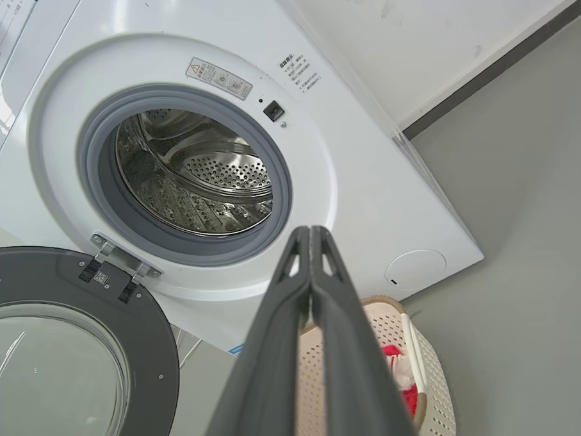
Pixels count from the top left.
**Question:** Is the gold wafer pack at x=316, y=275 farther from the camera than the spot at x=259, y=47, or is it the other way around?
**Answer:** Can't see any gold wafer pack.

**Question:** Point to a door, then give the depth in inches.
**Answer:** x=25, y=349, 19in

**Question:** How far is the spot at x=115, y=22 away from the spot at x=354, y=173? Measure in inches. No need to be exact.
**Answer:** Approx. 14in.

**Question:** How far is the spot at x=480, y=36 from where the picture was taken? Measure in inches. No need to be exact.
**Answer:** Approx. 34in.

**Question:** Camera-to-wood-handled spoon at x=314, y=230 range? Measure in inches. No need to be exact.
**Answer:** Not in view.

